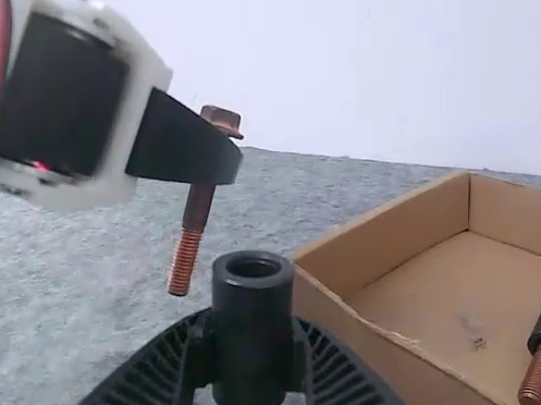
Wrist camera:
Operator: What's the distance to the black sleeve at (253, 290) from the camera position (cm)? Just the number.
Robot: 10.2
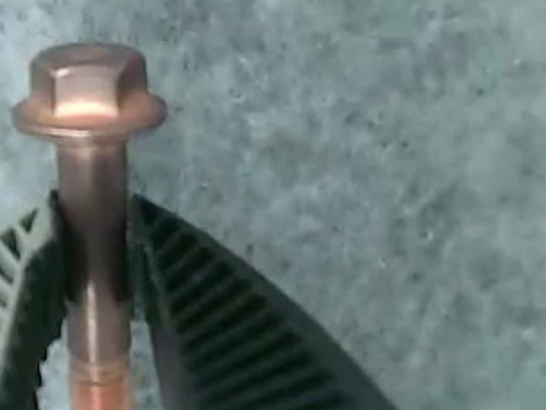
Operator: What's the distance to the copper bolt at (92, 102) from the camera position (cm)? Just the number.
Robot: 10.3
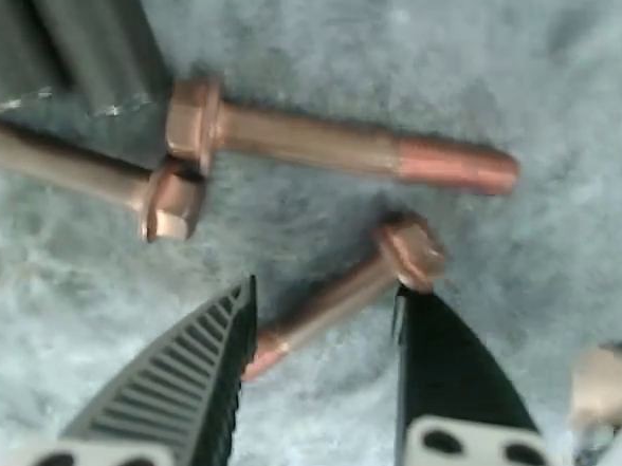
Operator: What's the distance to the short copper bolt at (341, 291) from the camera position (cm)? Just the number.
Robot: 12.3
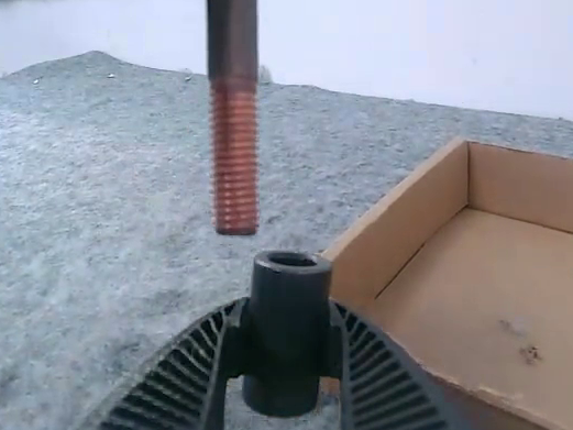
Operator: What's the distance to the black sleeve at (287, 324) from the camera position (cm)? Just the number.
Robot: 11.2
